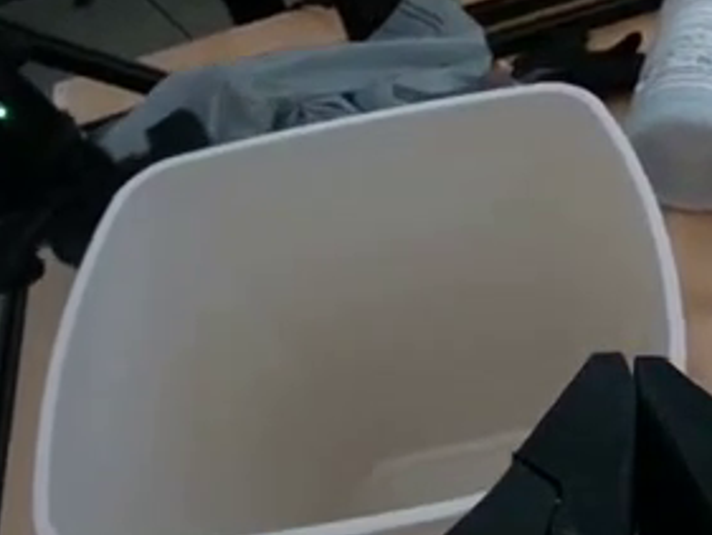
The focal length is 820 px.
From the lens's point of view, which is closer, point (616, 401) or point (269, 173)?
point (616, 401)

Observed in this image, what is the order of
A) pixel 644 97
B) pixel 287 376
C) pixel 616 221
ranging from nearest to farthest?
pixel 616 221 < pixel 287 376 < pixel 644 97

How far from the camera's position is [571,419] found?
8.2 centimetres

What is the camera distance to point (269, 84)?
0.732 meters

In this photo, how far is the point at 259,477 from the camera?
1.409 feet

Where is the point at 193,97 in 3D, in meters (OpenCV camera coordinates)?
(-0.130, -0.142, 0.733)

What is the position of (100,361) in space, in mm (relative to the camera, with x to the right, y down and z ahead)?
(-95, 36, 345)

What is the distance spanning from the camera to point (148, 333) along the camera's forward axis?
37.4cm

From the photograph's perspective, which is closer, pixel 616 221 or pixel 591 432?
pixel 591 432

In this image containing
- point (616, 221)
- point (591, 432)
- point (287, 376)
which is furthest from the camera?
point (287, 376)

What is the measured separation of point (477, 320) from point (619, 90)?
37.2 centimetres

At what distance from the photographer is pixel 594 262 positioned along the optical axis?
0.364 meters

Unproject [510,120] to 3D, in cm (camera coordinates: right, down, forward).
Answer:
(6.6, -6.3, 34.7)

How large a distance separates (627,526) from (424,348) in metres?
0.386

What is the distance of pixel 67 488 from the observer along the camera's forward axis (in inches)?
12.11

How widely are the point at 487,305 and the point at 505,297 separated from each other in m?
0.012

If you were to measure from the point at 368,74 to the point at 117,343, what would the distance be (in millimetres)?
436

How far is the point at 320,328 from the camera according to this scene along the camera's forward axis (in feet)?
1.406

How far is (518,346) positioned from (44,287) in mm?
504

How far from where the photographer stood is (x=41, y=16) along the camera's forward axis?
2.743 metres

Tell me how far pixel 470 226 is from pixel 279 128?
363 millimetres

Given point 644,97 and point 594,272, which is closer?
point 594,272

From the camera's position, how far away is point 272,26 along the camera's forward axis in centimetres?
91.2
